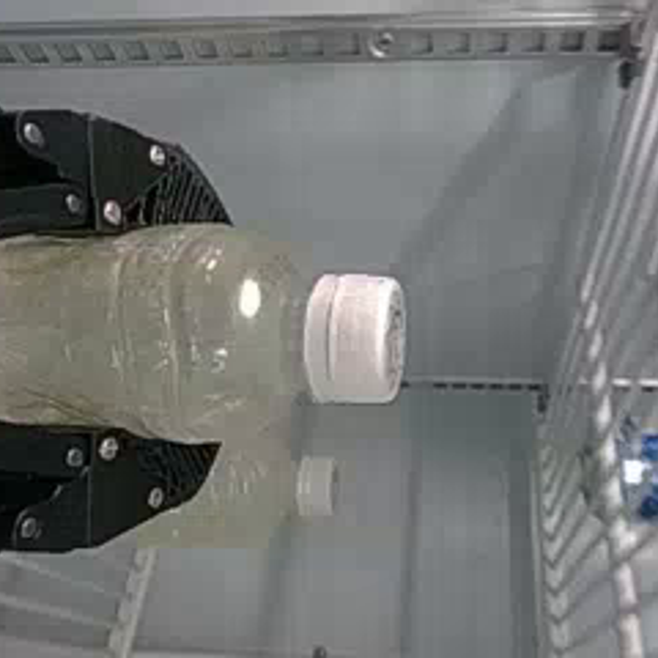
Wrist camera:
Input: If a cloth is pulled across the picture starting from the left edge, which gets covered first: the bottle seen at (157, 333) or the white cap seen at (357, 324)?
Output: the bottle
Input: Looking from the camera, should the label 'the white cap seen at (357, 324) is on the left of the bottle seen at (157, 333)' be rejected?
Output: yes
